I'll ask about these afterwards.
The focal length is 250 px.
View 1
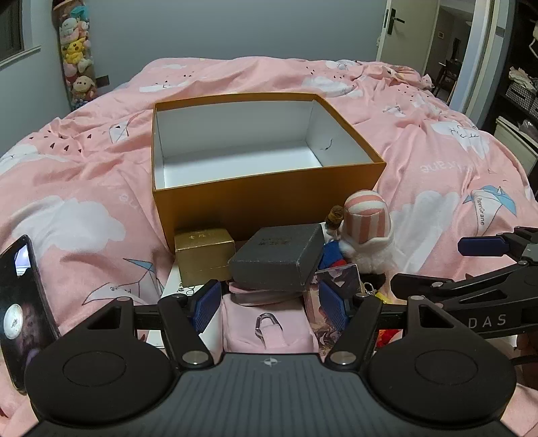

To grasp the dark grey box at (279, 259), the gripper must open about 10.0cm.
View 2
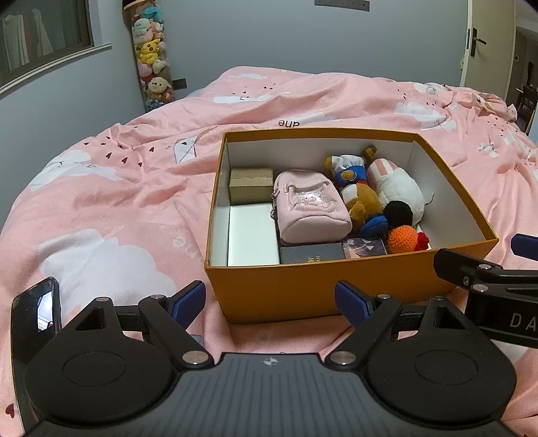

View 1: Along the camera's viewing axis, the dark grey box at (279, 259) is 23.5cm out.
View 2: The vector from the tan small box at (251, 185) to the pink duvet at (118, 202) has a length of 19.6cm.
